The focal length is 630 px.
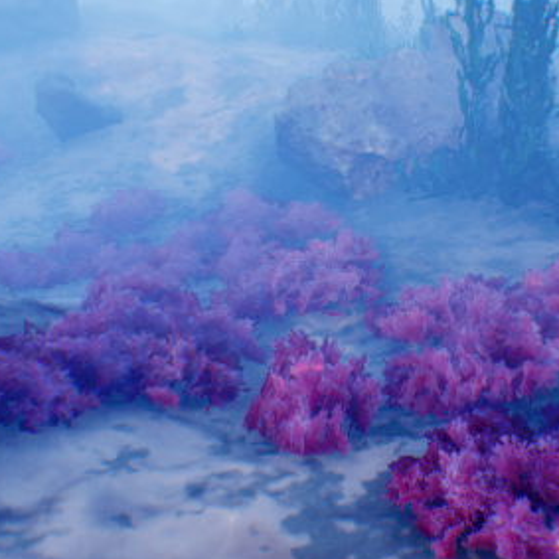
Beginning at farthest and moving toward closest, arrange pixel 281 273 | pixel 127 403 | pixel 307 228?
1. pixel 307 228
2. pixel 281 273
3. pixel 127 403

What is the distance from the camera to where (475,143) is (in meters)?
10.9

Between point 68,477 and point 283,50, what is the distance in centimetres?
2043

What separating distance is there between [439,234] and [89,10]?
2161cm

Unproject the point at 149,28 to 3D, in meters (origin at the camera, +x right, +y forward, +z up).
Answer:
(-4.85, 24.40, 9.72)

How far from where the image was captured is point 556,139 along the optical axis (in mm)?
12152

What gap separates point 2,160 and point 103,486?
14542 mm

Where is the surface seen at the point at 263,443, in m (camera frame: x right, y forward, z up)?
(-0.07, 4.82, -1.15)

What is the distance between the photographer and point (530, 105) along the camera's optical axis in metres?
9.61

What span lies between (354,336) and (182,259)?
4039mm

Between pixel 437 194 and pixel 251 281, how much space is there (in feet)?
16.4

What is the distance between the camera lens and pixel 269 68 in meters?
18.6

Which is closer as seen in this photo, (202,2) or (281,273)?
(281,273)

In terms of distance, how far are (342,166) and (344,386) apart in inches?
329

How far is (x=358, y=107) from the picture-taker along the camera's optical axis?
12815mm

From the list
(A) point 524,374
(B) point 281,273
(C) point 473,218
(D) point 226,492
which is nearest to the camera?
(D) point 226,492

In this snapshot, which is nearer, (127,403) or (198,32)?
(127,403)

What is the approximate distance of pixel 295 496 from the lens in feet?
13.6

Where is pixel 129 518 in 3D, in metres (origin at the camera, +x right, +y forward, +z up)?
(-0.81, 3.99, -1.33)

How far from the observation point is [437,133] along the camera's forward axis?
41.6 feet

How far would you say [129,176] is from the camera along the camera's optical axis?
15705 mm

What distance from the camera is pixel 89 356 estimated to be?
18.1ft

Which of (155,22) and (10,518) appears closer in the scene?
(10,518)
